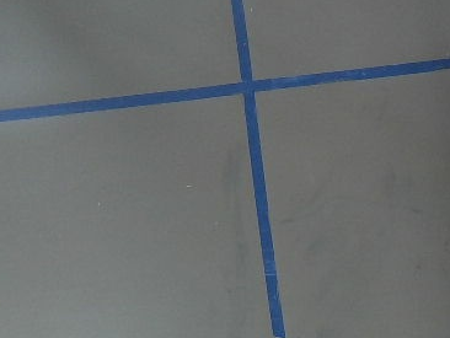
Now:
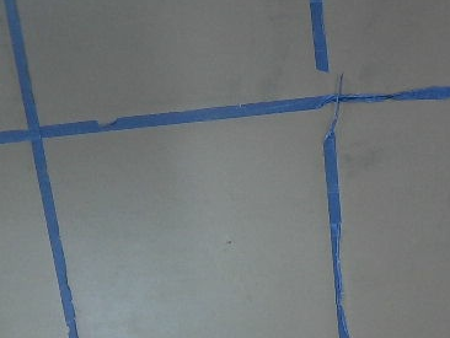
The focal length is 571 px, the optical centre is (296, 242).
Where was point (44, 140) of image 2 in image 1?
out of view
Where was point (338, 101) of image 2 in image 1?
out of view
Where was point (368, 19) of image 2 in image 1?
[320, 288]
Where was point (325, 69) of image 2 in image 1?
[281, 336]
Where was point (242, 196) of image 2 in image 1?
out of view
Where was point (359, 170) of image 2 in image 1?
out of view
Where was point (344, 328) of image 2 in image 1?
out of view
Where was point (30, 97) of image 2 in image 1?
out of view
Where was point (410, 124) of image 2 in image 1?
out of view
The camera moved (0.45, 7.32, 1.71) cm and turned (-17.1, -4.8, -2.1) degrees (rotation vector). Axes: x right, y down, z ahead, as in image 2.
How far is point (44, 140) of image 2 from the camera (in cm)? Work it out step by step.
Same point in image 1: out of view, so can't triangulate
Estimated depth ≈ 47.5 cm
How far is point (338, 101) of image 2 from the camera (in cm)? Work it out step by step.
Same point in image 1: out of view, so can't triangulate
Estimated depth ≈ 46.0 cm
